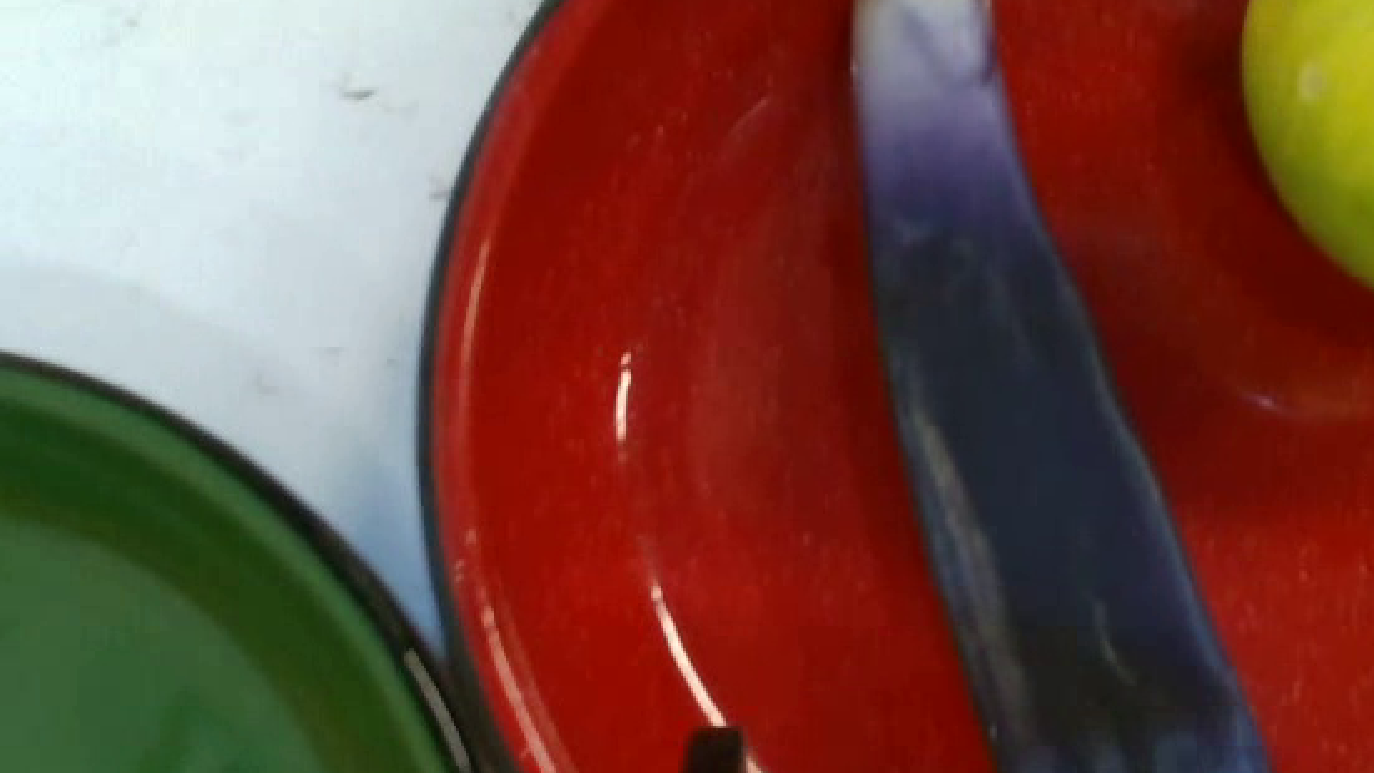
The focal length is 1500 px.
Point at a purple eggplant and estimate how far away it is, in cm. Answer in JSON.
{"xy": [1071, 629], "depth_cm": 22.3}
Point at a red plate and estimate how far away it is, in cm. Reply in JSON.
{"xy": [652, 609], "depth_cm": 26.1}
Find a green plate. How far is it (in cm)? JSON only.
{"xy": [173, 729], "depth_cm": 26.3}
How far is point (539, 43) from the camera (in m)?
0.247
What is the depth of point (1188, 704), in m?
0.219
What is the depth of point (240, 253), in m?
0.282
